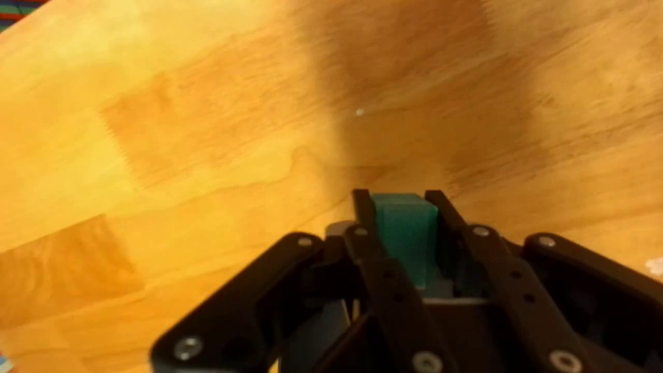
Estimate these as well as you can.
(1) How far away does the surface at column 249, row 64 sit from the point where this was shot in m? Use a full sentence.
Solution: The distance from the camera to the surface at column 249, row 64 is 0.245 m.
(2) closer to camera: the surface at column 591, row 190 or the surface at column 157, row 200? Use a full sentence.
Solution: Of the two, the surface at column 591, row 190 and the surface at column 157, row 200, the one nearest the camera is the surface at column 591, row 190.
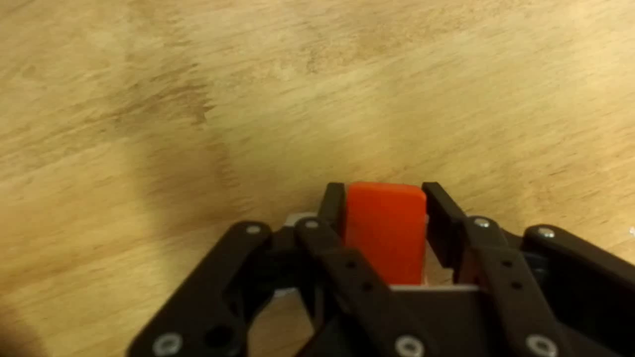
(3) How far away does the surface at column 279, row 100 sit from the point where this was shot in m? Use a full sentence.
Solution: The distance from the camera to the surface at column 279, row 100 is 0.162 m.
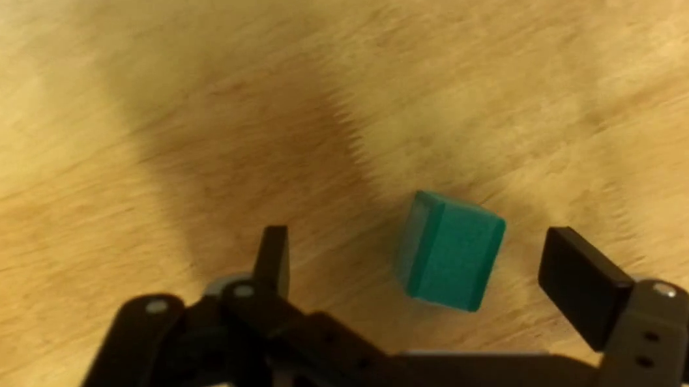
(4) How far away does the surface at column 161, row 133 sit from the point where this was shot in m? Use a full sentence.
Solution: The distance from the camera to the surface at column 161, row 133 is 0.181 m.
